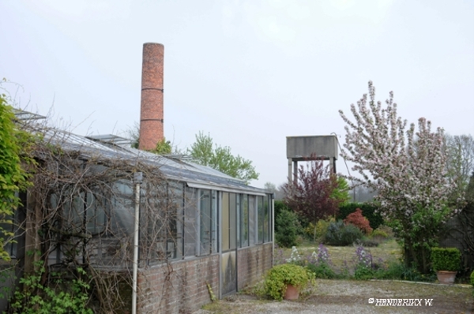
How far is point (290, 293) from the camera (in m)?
10.094
